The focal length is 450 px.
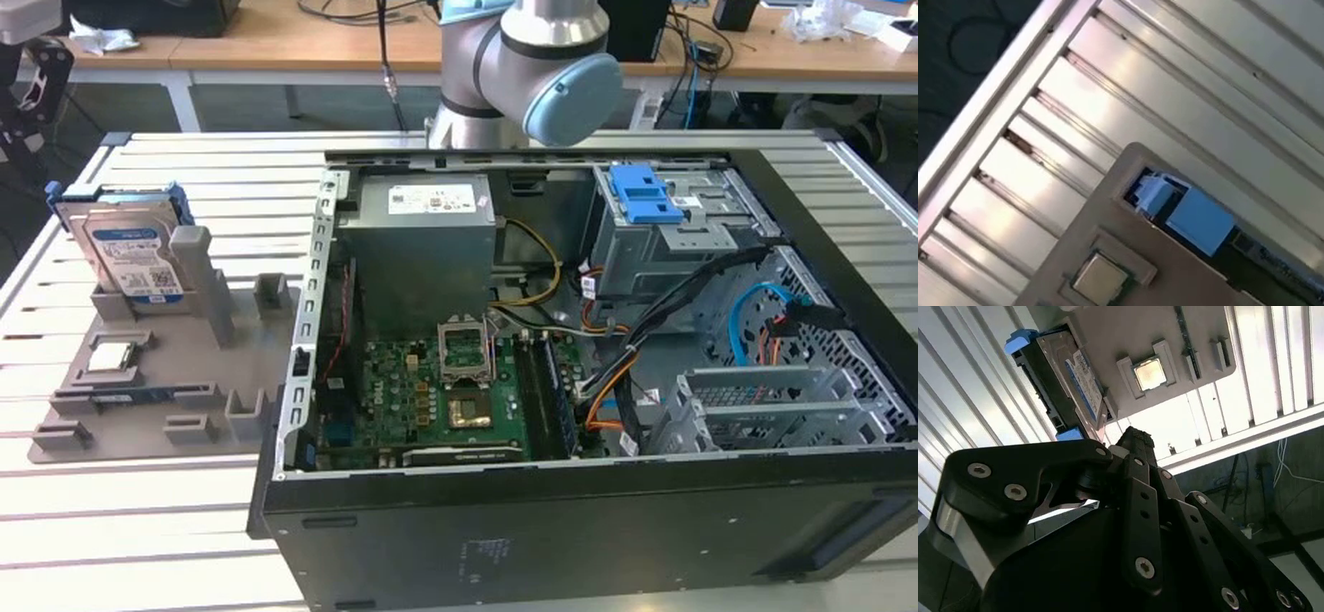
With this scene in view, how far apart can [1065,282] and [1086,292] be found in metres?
0.018

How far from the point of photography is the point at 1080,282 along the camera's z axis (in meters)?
0.338

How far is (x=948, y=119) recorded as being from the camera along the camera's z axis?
1.200 metres

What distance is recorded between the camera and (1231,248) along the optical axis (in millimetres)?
205

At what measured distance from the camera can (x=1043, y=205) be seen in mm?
361

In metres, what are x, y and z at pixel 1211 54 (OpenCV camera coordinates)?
(0.073, -0.080, 0.368)

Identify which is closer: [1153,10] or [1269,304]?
[1269,304]

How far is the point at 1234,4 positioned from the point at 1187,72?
6.7 cm

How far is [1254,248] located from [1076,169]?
0.613ft

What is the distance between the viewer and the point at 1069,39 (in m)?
0.370

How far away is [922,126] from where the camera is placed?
47.25 inches

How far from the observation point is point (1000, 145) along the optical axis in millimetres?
362

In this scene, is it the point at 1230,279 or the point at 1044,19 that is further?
the point at 1044,19

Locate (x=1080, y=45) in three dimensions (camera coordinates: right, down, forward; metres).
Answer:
(-0.032, -0.087, 0.367)

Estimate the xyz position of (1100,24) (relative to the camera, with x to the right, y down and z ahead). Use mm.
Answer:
(-17, -103, 368)

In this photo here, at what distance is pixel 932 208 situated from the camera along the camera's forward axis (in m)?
0.360

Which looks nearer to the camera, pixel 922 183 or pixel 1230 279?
pixel 1230 279

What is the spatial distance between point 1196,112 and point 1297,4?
0.397ft

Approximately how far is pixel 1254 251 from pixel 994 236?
226 millimetres

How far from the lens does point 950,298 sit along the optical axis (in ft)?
1.174

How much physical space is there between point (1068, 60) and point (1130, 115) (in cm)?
6.7
